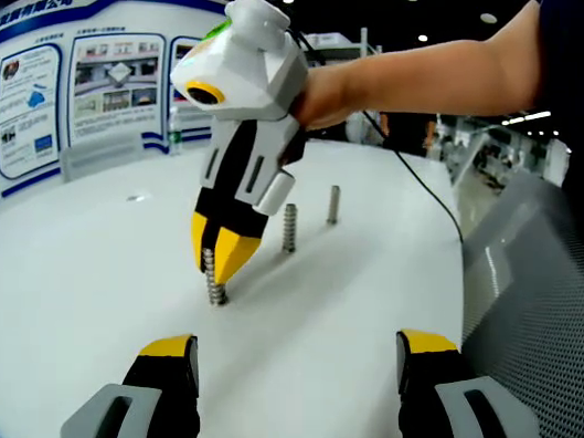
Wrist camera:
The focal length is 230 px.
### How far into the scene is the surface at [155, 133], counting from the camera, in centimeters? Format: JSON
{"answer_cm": 186.3}

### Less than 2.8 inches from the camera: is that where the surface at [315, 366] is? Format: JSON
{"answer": false}

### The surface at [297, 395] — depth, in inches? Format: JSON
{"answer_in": 4.8}

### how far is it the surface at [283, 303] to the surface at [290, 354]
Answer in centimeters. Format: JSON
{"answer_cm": 5.5}

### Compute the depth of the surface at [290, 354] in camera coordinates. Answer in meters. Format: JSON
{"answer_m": 0.152}

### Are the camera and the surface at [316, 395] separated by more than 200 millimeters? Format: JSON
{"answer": false}

